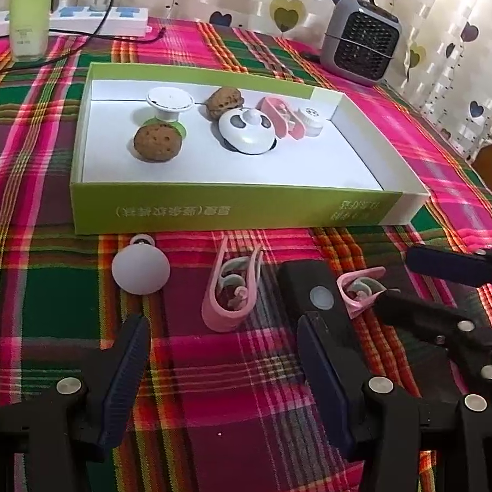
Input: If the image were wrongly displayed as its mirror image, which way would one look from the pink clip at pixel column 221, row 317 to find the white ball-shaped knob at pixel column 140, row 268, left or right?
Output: Right.
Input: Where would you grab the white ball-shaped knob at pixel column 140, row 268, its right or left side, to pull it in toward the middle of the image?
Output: Right.
